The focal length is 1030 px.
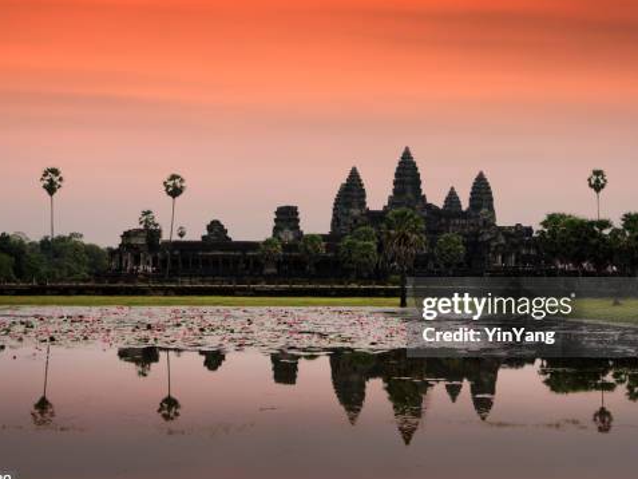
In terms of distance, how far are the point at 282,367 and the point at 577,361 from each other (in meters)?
10.2

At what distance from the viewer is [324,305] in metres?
79.8

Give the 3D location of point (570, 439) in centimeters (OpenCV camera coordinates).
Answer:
(485, 386, 1988)

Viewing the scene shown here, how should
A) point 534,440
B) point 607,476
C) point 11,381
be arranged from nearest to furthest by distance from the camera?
1. point 607,476
2. point 534,440
3. point 11,381

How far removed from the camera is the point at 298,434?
800 inches

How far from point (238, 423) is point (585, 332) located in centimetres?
3137

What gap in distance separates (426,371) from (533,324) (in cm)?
2700

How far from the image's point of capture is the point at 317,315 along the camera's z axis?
209ft

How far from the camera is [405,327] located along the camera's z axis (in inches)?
2032

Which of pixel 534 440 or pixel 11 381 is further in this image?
pixel 11 381

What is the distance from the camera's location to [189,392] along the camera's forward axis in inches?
1013

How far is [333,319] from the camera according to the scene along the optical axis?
193ft

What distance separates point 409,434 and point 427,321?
3749cm

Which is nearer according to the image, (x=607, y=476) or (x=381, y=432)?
(x=607, y=476)

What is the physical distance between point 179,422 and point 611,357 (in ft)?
63.9

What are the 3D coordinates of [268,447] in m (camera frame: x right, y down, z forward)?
(-0.93, 3.80, 18.91)

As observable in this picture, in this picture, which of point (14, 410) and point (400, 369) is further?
point (400, 369)

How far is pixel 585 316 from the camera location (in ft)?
210

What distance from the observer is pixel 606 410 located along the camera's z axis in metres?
23.6

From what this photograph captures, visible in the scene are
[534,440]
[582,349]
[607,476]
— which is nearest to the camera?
[607,476]

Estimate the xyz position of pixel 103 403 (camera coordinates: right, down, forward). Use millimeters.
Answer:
(-4967, 3780, 23902)

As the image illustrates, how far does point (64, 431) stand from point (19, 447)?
164 centimetres

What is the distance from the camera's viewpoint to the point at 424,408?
23615 mm
